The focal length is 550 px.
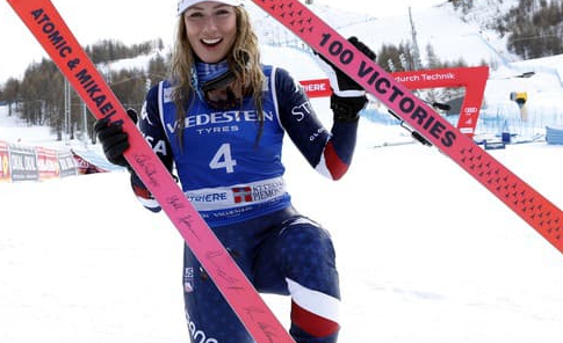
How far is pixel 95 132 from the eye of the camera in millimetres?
2255

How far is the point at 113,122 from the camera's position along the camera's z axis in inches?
87.2

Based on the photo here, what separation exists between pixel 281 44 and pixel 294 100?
6785 centimetres

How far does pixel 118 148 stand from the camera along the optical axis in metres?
2.17

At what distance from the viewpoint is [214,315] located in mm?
2182

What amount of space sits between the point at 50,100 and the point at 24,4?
259ft

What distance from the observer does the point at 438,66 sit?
68152 millimetres

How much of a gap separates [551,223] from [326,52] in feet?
4.13

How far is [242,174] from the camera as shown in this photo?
7.45ft

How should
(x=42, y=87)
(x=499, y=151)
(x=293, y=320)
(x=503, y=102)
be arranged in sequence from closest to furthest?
1. (x=293, y=320)
2. (x=499, y=151)
3. (x=503, y=102)
4. (x=42, y=87)

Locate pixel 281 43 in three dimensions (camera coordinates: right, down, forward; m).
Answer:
(0.03, -17.09, 72.25)

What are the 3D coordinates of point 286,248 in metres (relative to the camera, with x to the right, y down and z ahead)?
(0.02, 0.29, 2.08)

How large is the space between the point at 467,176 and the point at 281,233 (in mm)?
8349

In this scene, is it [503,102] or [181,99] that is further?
[503,102]

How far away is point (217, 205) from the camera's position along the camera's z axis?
7.48 feet

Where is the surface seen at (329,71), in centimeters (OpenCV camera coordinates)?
(20, -42, 229)

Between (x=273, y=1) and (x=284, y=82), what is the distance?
1.43 feet

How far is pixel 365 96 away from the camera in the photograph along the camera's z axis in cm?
219

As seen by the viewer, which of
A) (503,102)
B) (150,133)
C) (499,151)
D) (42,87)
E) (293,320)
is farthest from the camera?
(42,87)

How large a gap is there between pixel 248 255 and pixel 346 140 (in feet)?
1.99

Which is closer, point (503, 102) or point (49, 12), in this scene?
point (49, 12)

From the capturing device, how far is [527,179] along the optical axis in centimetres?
926

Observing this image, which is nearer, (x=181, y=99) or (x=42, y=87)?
(x=181, y=99)
